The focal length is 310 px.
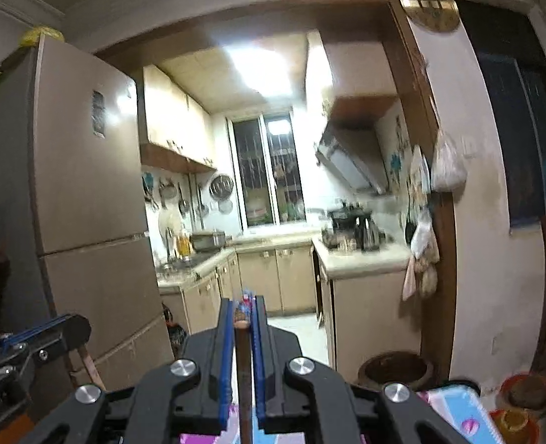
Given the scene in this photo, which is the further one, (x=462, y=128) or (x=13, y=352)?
(x=462, y=128)

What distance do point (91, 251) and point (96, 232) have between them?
6.9 cm

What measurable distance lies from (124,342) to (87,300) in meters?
0.23

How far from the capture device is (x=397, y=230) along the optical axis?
6.672 ft

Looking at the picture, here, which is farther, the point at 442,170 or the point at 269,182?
the point at 269,182

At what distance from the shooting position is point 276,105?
11.249 feet

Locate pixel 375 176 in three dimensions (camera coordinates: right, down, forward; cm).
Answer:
(73.9, -32.7, 210.1)

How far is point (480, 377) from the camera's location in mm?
1218

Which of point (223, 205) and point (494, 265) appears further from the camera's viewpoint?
point (223, 205)

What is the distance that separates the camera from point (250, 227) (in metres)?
3.60

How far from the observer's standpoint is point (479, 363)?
121.5 centimetres

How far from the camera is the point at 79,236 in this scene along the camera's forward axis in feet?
2.61

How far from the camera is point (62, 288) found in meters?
0.70

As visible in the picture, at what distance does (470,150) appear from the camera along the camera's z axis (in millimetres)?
1174

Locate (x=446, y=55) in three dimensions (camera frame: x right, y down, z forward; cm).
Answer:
(86.5, -80.9, 115.7)

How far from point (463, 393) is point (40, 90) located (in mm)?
1316

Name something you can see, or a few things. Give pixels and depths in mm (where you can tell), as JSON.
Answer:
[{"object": "tall fridge", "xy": [80, 214], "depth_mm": 812}, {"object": "stick", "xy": [90, 367]}]

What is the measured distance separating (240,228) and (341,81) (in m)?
2.30
